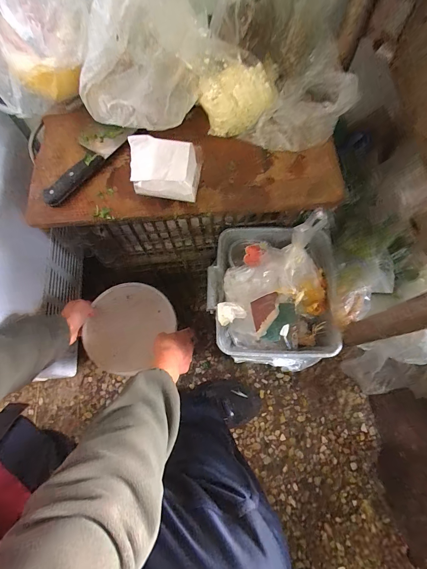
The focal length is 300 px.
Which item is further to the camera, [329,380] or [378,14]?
[329,380]

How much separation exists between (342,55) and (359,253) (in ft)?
1.095

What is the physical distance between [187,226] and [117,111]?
229 mm

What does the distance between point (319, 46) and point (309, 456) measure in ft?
2.855

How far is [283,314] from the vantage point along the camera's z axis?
509mm

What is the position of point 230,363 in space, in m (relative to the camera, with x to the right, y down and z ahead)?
(0.048, 0.223, 0.842)

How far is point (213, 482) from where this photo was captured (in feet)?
1.147

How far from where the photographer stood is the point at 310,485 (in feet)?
2.429

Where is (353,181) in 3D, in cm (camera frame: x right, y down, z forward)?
(31.1, -23.0, 66.5)

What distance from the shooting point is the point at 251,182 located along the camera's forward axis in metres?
0.469

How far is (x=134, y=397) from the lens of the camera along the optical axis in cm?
40.3

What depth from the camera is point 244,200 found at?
45.5cm

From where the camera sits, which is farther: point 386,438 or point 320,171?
point 386,438

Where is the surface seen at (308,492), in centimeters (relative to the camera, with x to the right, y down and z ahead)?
(23.4, 51.4, 73.5)

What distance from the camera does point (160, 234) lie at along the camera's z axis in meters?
0.622

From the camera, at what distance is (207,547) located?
29.4 centimetres

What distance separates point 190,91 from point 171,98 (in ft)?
0.114

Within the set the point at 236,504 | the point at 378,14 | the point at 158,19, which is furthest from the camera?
the point at 158,19

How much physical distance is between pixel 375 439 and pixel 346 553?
0.261 m

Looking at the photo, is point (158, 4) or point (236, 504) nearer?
point (236, 504)

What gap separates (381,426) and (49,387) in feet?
3.014

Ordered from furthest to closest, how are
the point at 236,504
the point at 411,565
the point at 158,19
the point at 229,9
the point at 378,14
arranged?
the point at 411,565
the point at 158,19
the point at 378,14
the point at 229,9
the point at 236,504

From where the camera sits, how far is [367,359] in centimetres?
66.2
